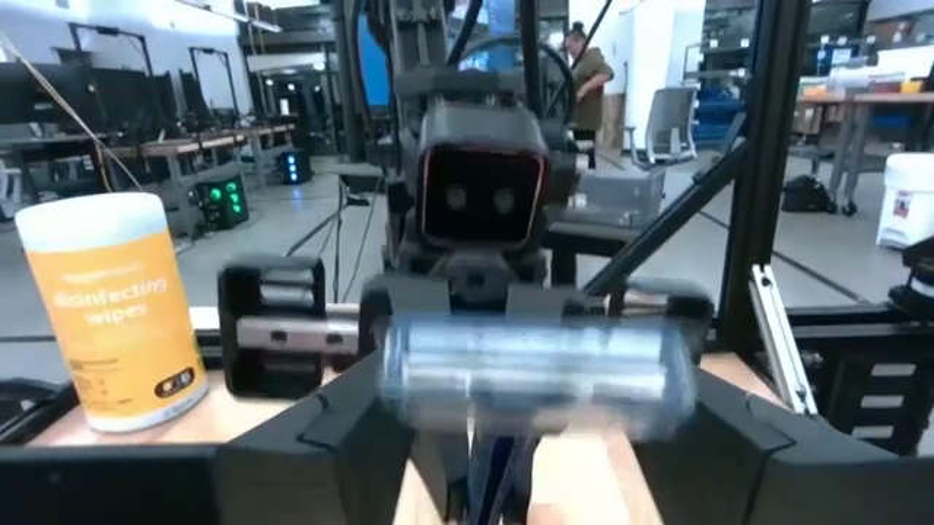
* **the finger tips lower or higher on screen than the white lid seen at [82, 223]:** lower
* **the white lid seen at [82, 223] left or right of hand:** left
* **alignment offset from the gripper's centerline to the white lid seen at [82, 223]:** left by 335 mm / down by 44 mm
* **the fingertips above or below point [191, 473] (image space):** above
